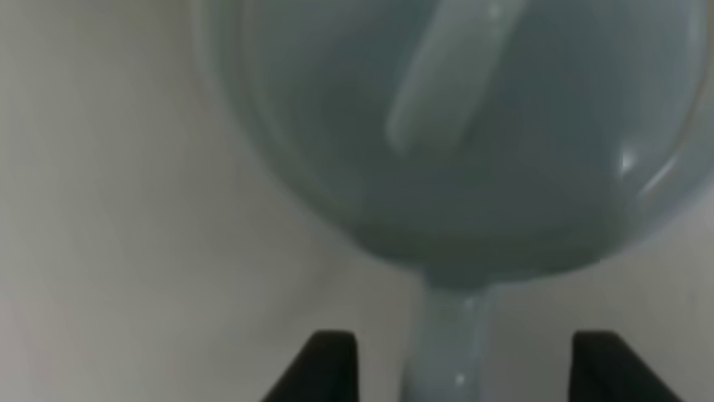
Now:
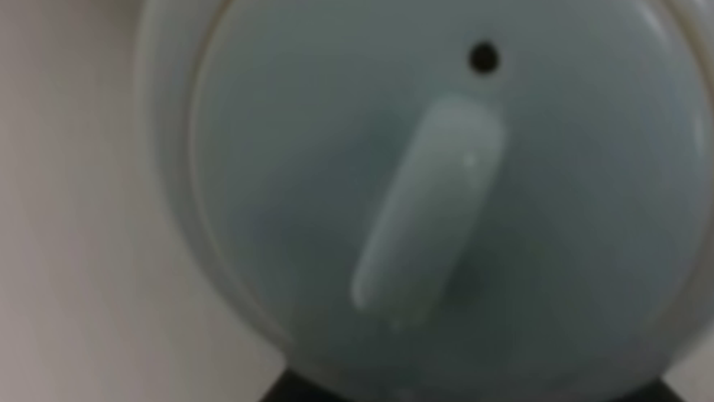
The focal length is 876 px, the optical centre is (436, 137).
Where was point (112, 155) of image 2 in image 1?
[132, 55]
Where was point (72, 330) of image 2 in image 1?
[92, 224]
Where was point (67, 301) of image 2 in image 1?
[87, 196]
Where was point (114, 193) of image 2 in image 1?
[134, 91]
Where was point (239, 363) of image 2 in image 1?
[250, 257]
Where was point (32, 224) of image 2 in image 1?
[55, 121]
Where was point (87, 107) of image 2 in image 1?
[109, 8]
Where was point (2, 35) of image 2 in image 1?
out of view
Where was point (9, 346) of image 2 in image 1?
[31, 239]
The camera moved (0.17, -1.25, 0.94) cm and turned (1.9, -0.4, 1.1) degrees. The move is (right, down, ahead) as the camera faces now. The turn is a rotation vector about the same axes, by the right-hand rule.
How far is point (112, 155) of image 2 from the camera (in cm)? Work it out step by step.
Match in image 1: (132, 55)
Lens distortion: small
With the camera's turn undone = (132, 55) rotated by (-1.9, 0.4, -1.1) degrees = (138, 90)
Parallax in y = 90 − 155 = -65 px
Pixels from centre = 90 − 137 = -47 px
Depth = (focal length × move down − pixels from centre × move ahead) ÷ parallax = (876 × (-1.25) − (-47) × 0.94) ÷ (-65) = (-1095 − (-44.18)) ÷ (-65) = -1050.82 ÷ (-65) = 16.2 cm
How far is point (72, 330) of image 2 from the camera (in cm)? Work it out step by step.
Match in image 1: (92, 224)
Lens distortion: small
With the camera's turn undone = (92, 224) rotated by (-1.9, 0.4, -1.1) degrees = (100, 260)
Parallax in y = 260 − 330 = -70 px
Pixels from centre = 260 − 137 = 123 px
Depth = (focal length × move down − pixels from centre × move ahead) ÷ parallax = (876 × (-1.25) − 123 × 0.94) ÷ (-70) = (-1095 − 115.62) ÷ (-70) = -1210.62 ÷ (-70) = 17.3 cm
